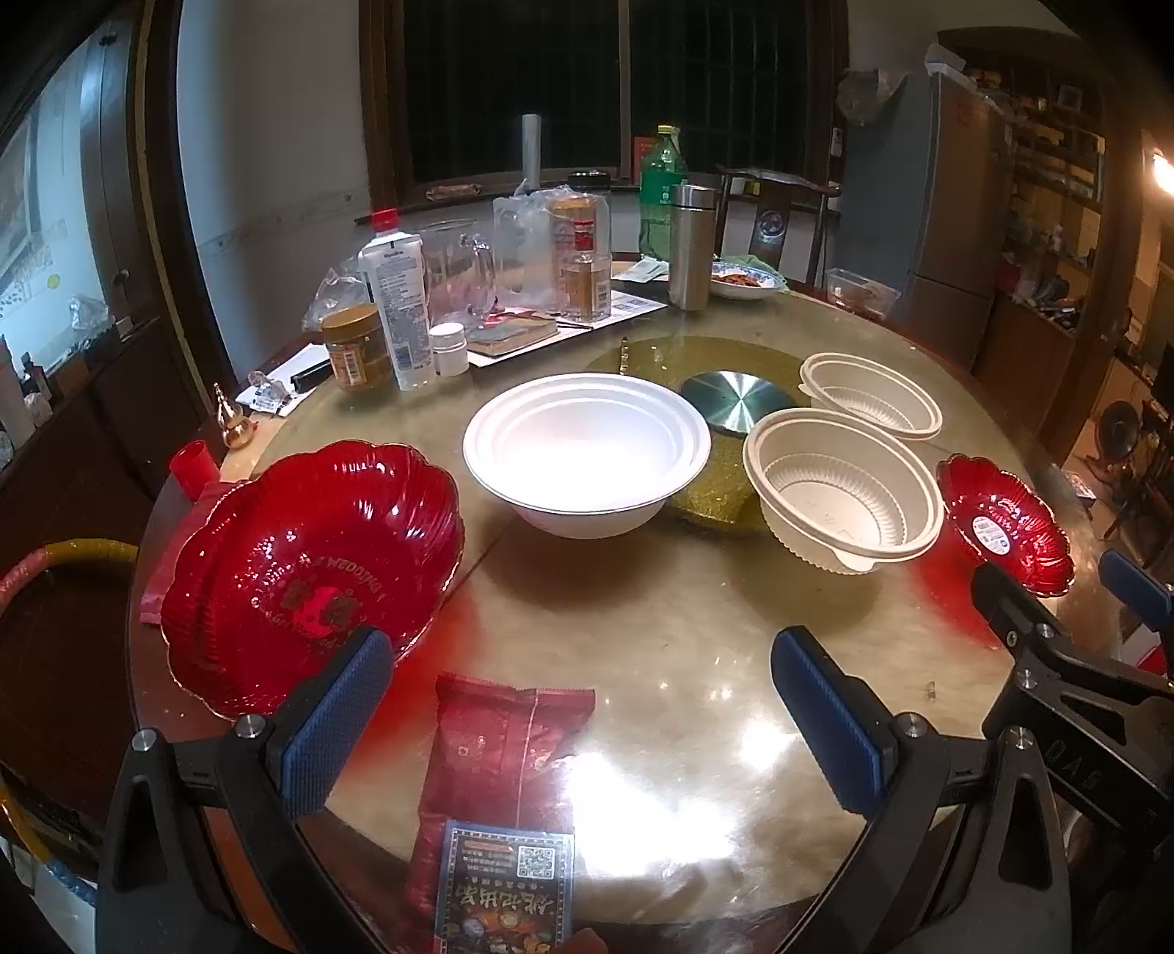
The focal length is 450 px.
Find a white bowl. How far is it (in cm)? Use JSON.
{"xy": [587, 452], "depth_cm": 32.1}
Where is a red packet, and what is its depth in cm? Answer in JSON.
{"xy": [507, 756], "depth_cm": 18.7}
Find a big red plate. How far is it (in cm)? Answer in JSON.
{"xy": [308, 573], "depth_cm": 25.4}
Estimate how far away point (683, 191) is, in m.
0.505
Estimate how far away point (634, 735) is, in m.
0.219
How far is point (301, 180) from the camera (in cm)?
109.0
